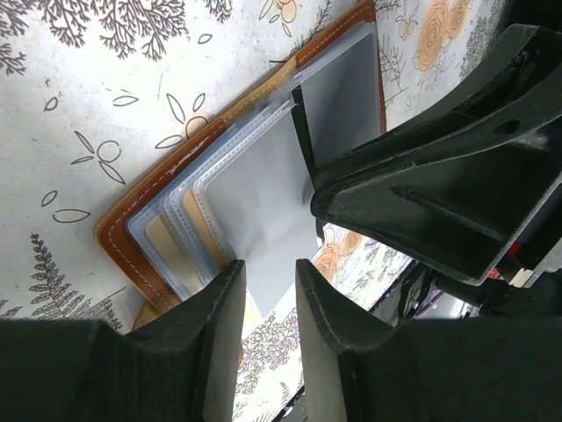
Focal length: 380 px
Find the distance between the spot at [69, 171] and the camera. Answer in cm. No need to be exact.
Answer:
~10 cm
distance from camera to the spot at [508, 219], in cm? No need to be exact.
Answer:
~15 cm
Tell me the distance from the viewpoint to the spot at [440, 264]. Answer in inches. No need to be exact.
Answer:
~6 in
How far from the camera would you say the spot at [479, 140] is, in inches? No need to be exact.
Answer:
~6 in
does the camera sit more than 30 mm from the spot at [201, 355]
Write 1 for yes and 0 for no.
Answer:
1
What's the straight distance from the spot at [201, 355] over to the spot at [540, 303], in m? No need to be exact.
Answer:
~0.43 m
